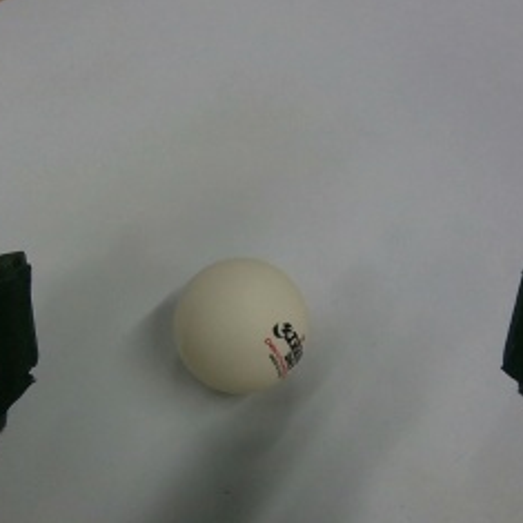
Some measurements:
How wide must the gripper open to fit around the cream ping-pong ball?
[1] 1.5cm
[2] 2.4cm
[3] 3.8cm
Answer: [3] 3.8cm
